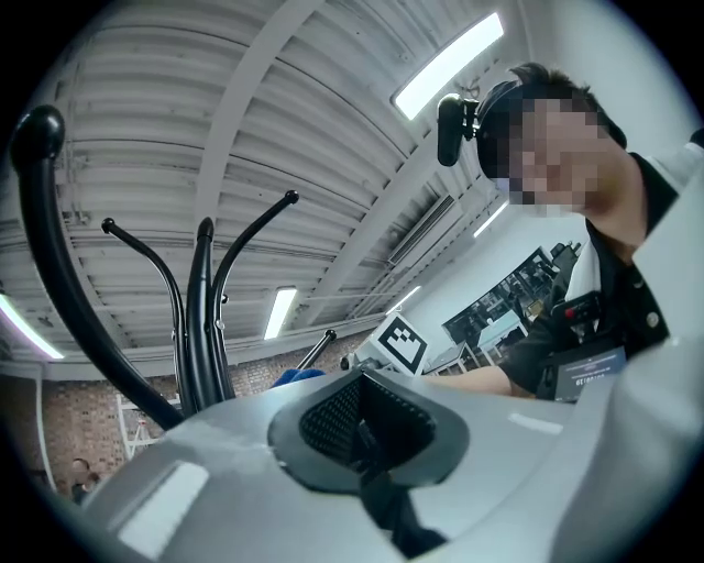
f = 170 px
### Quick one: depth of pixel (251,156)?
94.7 cm.

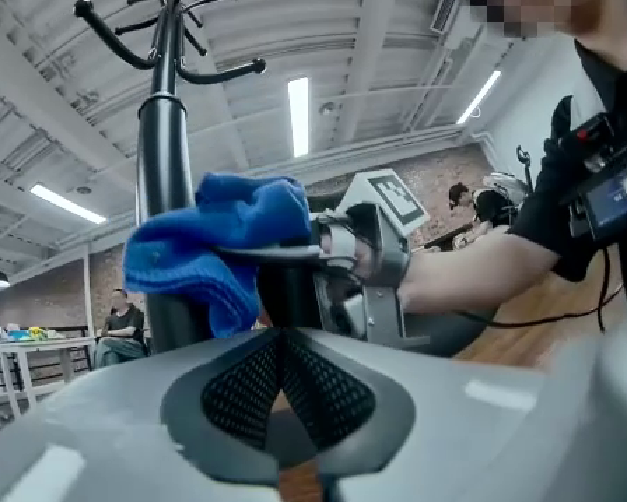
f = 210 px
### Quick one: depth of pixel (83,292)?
265.1 cm.

